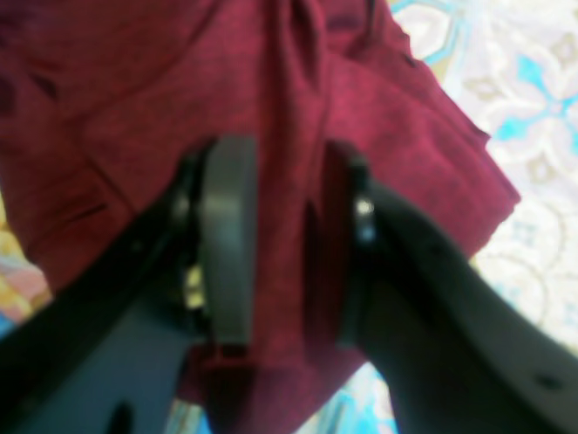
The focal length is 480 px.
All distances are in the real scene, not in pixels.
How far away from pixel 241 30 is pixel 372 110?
6.9cm

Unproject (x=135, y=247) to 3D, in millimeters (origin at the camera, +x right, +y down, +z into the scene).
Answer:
(-27, 5, 82)

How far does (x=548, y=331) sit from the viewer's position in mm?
196

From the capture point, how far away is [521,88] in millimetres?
218

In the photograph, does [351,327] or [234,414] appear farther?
[234,414]

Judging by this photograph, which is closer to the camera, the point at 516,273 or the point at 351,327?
the point at 351,327

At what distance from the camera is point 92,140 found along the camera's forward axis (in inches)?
7.46

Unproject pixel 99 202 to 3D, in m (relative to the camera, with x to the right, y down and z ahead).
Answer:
(-0.075, -0.006, 0.188)

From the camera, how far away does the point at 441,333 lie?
68 millimetres

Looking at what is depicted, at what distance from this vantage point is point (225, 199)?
90 mm

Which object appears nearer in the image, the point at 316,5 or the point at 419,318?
the point at 419,318

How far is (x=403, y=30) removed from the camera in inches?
8.58

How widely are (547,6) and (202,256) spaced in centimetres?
22.3

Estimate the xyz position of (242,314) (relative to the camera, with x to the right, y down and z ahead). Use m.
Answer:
(-0.010, 0.020, 0.098)

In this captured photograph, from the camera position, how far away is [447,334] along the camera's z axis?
0.217 feet

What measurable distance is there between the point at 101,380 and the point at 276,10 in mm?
179

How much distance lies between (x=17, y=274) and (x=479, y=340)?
20.1 centimetres

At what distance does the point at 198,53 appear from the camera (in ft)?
0.653

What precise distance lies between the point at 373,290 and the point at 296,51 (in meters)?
0.129

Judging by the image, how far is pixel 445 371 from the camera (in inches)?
2.68

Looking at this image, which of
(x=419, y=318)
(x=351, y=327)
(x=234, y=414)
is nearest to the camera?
(x=419, y=318)

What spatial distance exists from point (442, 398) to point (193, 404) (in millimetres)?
140

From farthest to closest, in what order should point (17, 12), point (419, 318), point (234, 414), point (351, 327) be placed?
1. point (17, 12)
2. point (234, 414)
3. point (351, 327)
4. point (419, 318)
